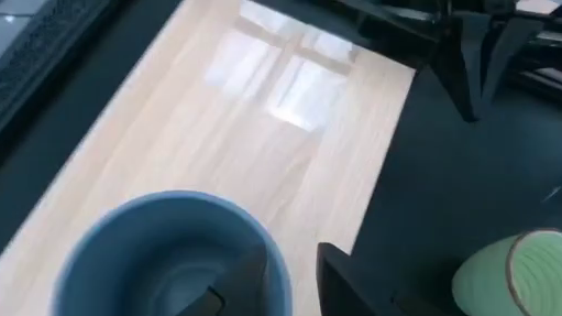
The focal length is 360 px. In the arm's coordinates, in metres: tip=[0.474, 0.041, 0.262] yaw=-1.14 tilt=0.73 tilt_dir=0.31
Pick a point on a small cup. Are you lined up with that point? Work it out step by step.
Small cup: at (530, 284)
Going straight down, the gripper lands at: (258, 300)
Offset right in the image: about 0.228 m
Offset up in the image: about 0.020 m
Image right, in the arm's axes = (cos(yaw), sin(yaw)) = (cos(-1.14), sin(-1.14)) = (0.418, -0.909)
Image up, in the arm's axes = (-sin(yaw), cos(yaw)) = (0.909, 0.418)
Move = offset right * image right + offset up * image up = 0.228 * (0.418, -0.909) + 0.020 * (0.909, 0.418) = (0.113, -0.199) m
New position = tip + move = (0.474, 0.041) + (0.113, -0.199) = (0.587, -0.158) m
Distance to move = sqrt(0.113^2 + (-0.199)^2) = 0.229 m
Lined up (within 0.02 m)? 0.229 >= 0.02, so no
